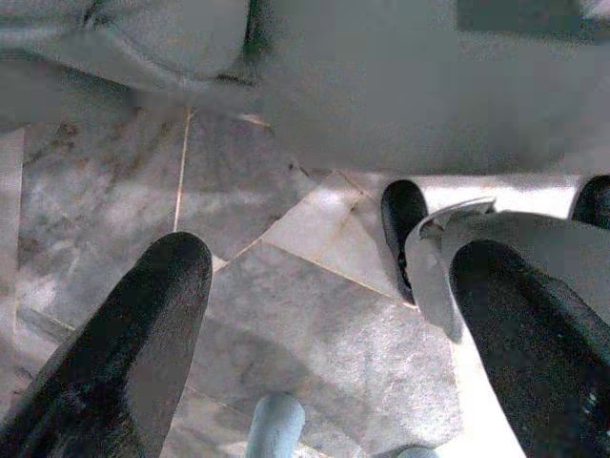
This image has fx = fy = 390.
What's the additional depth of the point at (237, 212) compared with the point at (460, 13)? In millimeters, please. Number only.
484

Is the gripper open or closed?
Open, fingers apart

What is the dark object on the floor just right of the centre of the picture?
It is a black shoe, seen from above.

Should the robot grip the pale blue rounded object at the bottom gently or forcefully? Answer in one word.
Gently

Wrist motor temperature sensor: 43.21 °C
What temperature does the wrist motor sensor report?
The wrist motor sensor reports 43.21 °C.

